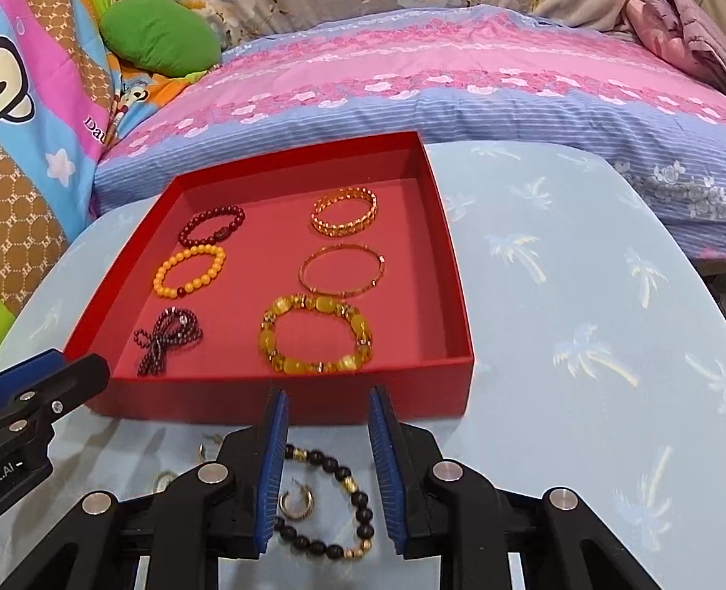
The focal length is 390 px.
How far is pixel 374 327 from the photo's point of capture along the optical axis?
0.756 feet

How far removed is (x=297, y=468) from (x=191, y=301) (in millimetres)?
162

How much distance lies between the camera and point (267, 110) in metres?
0.476

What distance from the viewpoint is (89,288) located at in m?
0.320

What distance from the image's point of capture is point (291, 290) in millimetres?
266

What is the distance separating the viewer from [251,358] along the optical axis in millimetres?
228

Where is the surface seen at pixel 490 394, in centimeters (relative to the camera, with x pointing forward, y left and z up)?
(18.8, -6.6, -5.1)

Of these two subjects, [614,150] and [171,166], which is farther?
[171,166]

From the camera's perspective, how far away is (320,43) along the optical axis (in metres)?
0.780

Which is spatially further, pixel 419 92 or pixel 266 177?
pixel 419 92

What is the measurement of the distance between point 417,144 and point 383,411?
0.259 m

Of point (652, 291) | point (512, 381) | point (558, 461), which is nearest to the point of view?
point (558, 461)

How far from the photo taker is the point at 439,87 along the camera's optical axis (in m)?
0.436

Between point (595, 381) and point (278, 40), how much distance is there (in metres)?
1.117

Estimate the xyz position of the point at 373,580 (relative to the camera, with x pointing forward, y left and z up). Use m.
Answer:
(0.134, -0.008, -0.122)

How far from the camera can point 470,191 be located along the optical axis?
0.316m

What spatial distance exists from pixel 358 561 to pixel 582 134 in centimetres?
46.9

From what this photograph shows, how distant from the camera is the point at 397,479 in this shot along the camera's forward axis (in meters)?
0.079

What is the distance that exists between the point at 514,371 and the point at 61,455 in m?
0.296

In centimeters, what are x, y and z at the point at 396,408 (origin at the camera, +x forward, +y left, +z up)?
(17.3, -1.6, -5.2)

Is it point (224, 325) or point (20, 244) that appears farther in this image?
point (20, 244)

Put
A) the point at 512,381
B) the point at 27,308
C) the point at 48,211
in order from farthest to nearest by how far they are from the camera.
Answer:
the point at 48,211 > the point at 27,308 > the point at 512,381

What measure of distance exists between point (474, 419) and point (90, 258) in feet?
1.388
